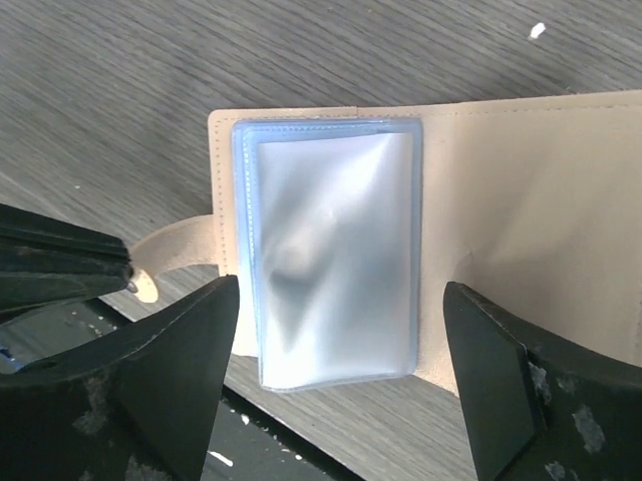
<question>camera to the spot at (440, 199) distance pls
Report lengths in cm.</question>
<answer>14.8</answer>
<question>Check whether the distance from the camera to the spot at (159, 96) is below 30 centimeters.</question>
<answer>yes</answer>
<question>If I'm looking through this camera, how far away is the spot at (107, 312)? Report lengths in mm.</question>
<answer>222</answer>
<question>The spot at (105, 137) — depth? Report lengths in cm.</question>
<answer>19.7</answer>
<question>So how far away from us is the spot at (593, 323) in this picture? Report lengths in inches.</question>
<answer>4.6</answer>
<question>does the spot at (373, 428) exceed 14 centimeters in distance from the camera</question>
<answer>yes</answer>
